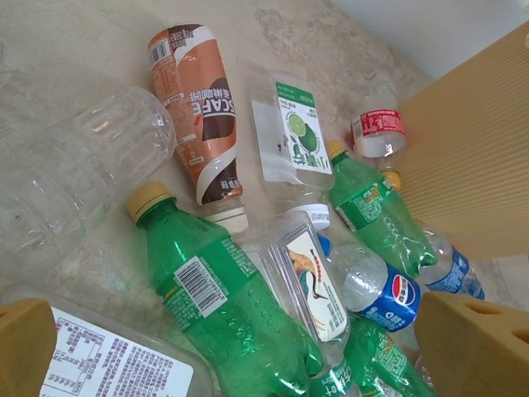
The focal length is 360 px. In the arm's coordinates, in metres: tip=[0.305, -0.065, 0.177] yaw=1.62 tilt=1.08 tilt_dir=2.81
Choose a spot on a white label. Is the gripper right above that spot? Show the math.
White label: pixel (326, 308)
Going straight down, the gripper lands at: (92, 340)
Offset right in the picture ≈ 0.151 m
Offset up in the picture ≈ 0.028 m
Picture right, in the arm's axes = (cos(yaw), sin(yaw)) = (cos(1.62), sin(1.62)) = (-0.049, 0.999)
Picture up, in the arm's axes = (-sin(yaw), cos(yaw)) = (-0.999, -0.049)
Move = offset right · picture right + offset up · picture up = 0.151 · (-0.049, 0.999) + 0.028 · (-0.999, -0.049) = (-0.035, 0.149) m
New position = tip + move = (0.305, -0.065) + (-0.035, 0.149) = (0.270, 0.084) m
Length of the move = √((-0.035)² + 0.149²) = 0.153 m
Lined up (within 0.02 m)? 0.153 ≥ 0.02, so no
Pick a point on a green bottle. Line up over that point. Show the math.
Green bottle: pixel (262, 355)
Going straight down, the gripper lands at: (92, 340)
Offset right in the picture ≈ 0.087 m
Offset up in the picture ≈ -0.004 m
Picture right, in the arm's axes = (cos(yaw), sin(yaw)) = (cos(1.62), sin(1.62)) = (-0.049, 0.999)
Picture up, in the arm's axes = (-sin(yaw), cos(yaw)) = (-0.999, -0.049)
Move = offset right · picture right + offset up · picture up = 0.087 · (-0.049, 0.999) + (-0.004) · (-0.999, -0.049) = (0.000, 0.087) m
New position = tip + move = (0.305, -0.065) + (0.000, 0.087) = (0.305, 0.022) m
Length of the move = √(0.000² + 0.087²) = 0.087 m
Already lined up (within 0.02 m)? 0.087 ≥ 0.02, so no
